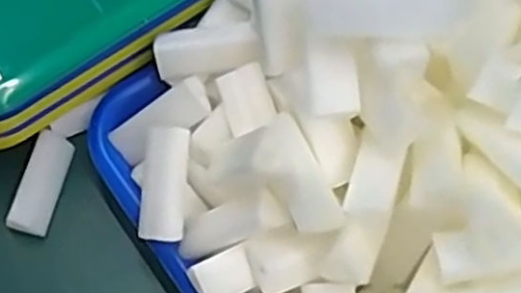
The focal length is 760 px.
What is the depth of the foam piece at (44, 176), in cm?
34.2
